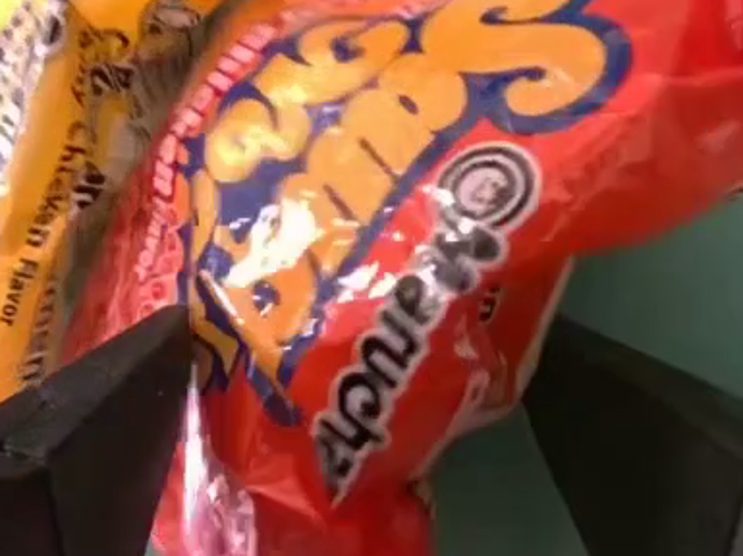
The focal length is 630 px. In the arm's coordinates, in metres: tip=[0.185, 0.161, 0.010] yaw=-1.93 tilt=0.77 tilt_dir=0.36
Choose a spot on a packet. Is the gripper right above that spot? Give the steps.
Packet: at (491, 91)
Spot straight below the gripper: (354, 333)
Gap right in the image: about 0.033 m
Gap up in the image: about 0.028 m
Image right, in the arm's axes = (cos(yaw), sin(yaw)) = (cos(-1.93), sin(-1.93)) = (-0.352, -0.936)
Image up, in the arm's axes = (-sin(yaw), cos(yaw)) = (0.936, -0.352)
Move = gap right * image right + gap up * image up = 0.033 * (-0.352, -0.936) + 0.028 * (0.936, -0.352) = (0.015, -0.041) m
Goal = tip + move = (0.185, 0.161) + (0.015, -0.041) = (0.200, 0.120) m
Distance to move = sqrt(0.015^2 + (-0.041)^2) = 0.044 m
Lined up (within 0.02 m)? 0.044 >= 0.02, so no
